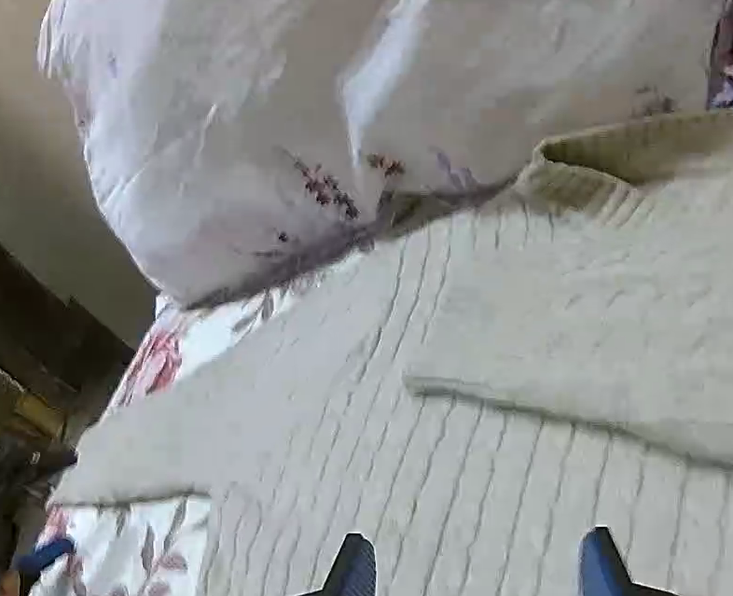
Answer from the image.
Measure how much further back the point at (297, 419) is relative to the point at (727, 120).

8 cm

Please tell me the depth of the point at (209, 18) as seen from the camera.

28 cm

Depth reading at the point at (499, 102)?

25 cm

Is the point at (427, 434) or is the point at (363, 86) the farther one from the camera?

the point at (363, 86)

